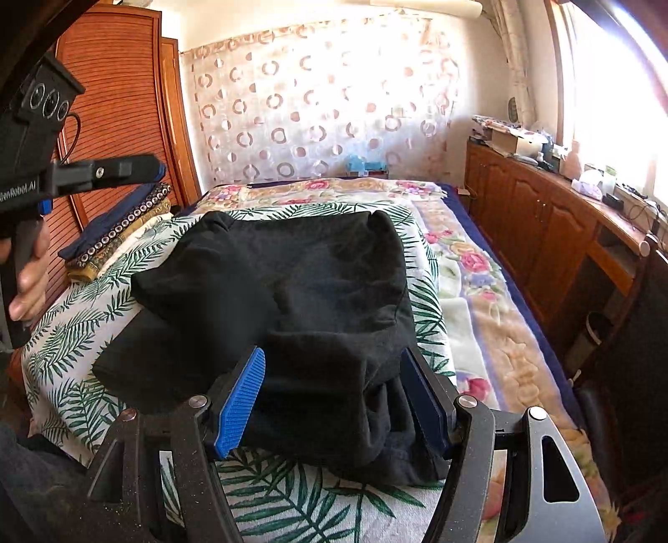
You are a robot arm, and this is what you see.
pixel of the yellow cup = no yellow cup visible
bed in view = yes
